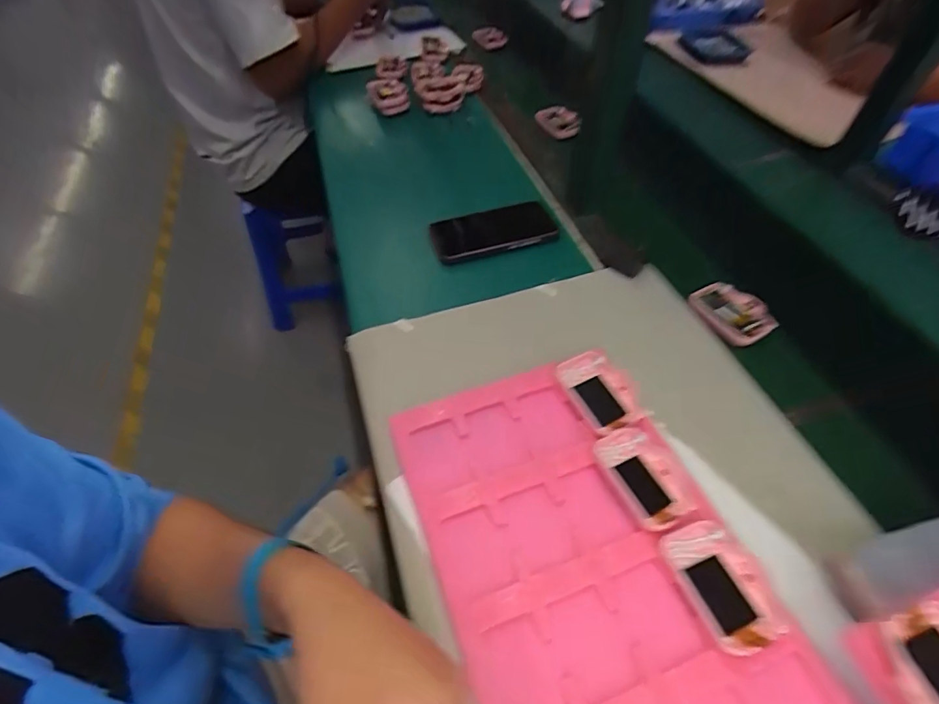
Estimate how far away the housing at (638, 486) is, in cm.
40.0
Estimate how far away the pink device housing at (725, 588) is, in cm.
34.7
